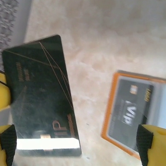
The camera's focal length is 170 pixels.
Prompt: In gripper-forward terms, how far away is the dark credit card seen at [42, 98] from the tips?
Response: Approx. 0.031 metres

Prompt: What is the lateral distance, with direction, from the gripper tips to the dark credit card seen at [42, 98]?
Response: Left 0.025 metres

